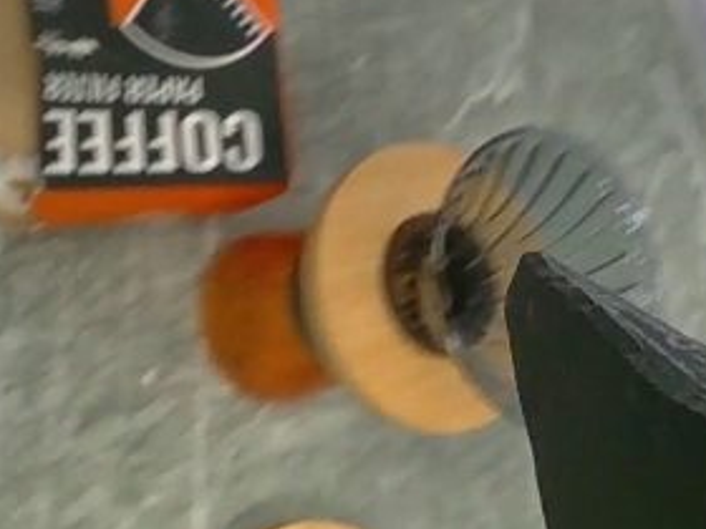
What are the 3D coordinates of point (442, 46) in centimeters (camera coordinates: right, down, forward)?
(5.4, -13.6, 67.7)

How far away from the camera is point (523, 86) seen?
709mm

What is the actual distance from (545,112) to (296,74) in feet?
0.621

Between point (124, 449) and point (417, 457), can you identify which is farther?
point (417, 457)

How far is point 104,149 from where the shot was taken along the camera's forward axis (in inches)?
18.86

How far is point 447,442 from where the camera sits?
2.066 ft

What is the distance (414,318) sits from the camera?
44.9 cm

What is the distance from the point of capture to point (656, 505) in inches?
4.05

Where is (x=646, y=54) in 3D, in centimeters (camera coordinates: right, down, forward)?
(20.6, -15.0, 78.5)

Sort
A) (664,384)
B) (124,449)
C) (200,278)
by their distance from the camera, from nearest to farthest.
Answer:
(664,384) → (124,449) → (200,278)

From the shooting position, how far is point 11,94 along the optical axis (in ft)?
1.540

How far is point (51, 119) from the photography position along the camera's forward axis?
1.520 ft

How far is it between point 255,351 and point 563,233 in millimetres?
166

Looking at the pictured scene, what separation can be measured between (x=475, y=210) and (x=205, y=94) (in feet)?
0.489

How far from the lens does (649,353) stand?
0.355ft

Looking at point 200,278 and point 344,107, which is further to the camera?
point 344,107

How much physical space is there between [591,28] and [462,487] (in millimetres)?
327

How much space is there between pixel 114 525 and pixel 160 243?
0.137 m

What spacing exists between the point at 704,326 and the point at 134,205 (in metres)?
0.435

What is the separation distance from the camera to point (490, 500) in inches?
25.20

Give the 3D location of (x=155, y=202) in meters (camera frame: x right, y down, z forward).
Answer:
(-0.093, -0.029, 0.504)

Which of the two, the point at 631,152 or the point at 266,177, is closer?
the point at 266,177

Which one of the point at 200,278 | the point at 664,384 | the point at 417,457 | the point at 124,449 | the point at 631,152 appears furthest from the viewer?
the point at 631,152
